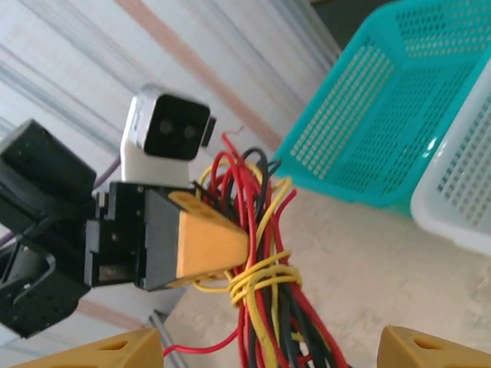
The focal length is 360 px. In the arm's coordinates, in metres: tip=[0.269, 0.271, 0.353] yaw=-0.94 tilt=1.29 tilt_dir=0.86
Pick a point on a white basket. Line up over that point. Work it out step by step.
White basket: pixel (487, 192)
Where the gripper would land: below the image
Gap right in the image ~ 0.075 m
Gap up in the image ~ 0.251 m
Image right, in the arm's axes = (cos(yaw), sin(yaw)) = (cos(-0.94), sin(-0.94)) = (0.590, -0.808)
Image up, in the arm's axes = (-sin(yaw), cos(yaw)) = (0.808, 0.590)
Move = gap right * image right + gap up * image up = 0.075 * (0.590, -0.808) + 0.251 * (0.808, 0.590) = (0.247, 0.087) m
Goal = tip + move = (0.269, 0.271) + (0.247, 0.087) = (0.516, 0.358) m
Length of the move = sqrt(0.247**2 + 0.087**2) = 0.262 m
Lined up before moving (within 0.02 m)? 0.262 >= 0.02, so no
